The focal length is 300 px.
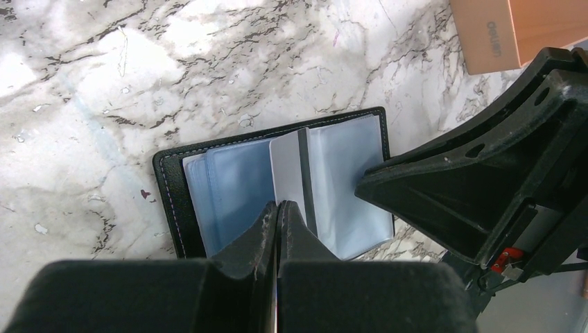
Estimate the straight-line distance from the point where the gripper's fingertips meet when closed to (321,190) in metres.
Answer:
0.049

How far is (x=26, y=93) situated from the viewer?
0.111 metres

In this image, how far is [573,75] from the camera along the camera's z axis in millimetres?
113

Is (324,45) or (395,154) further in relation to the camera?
(395,154)

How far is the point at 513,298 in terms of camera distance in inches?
16.25

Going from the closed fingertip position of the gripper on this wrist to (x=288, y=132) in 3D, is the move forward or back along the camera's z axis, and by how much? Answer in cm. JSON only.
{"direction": "forward", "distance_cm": 2.9}

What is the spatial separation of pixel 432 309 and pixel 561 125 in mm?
120

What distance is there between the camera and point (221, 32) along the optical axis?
149mm

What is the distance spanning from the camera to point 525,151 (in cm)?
12.6

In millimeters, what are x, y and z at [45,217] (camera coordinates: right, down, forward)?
(-100, 19, 118)

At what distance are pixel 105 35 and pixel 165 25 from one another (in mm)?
25

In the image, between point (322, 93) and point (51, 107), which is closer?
point (51, 107)

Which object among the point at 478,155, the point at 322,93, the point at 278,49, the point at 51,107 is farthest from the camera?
the point at 322,93

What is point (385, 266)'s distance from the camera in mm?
34

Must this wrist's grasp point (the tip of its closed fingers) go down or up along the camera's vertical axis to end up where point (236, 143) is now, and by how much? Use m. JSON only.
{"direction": "up", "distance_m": 0.033}

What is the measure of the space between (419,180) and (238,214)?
0.102 meters

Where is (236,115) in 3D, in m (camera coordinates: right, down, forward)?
(-0.032, -0.029, 0.159)

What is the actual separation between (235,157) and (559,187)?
5.76 inches

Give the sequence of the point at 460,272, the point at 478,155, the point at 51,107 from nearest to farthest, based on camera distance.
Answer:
1. the point at 51,107
2. the point at 478,155
3. the point at 460,272

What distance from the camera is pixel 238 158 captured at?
0.521 ft

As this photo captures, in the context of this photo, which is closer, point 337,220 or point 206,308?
point 206,308

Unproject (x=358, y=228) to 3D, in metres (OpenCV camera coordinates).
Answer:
(0.044, 0.042, 0.214)

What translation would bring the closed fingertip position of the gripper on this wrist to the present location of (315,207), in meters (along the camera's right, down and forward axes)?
(0.019, 0.005, 0.042)

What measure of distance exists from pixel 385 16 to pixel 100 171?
202 millimetres

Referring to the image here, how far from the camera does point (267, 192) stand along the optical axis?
0.174 meters

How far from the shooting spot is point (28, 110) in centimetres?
11.2

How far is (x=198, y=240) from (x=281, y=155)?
6.5 centimetres
